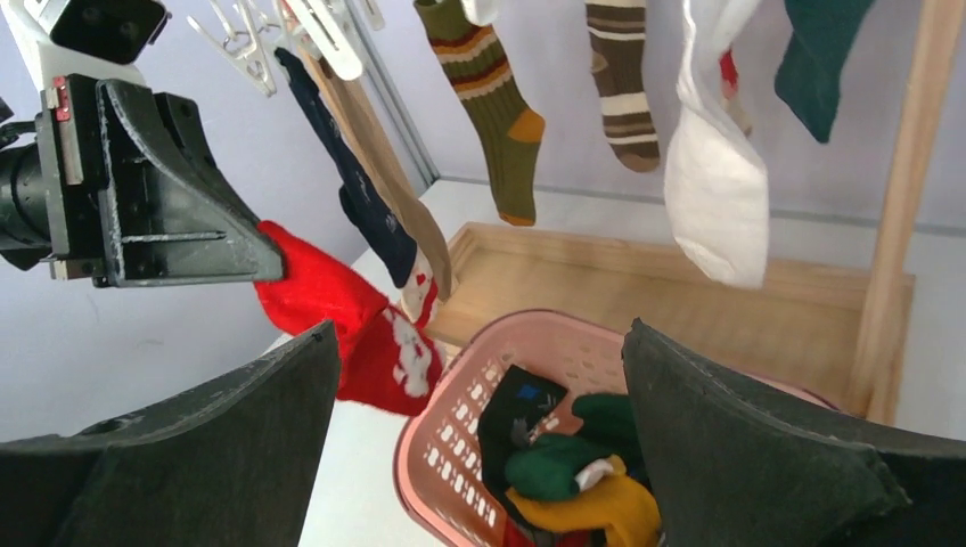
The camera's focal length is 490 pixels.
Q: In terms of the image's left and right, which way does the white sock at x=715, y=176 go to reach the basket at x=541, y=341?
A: Left
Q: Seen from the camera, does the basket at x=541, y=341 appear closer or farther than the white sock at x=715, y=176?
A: Farther
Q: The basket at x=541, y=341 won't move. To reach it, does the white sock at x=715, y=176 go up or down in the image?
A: Down
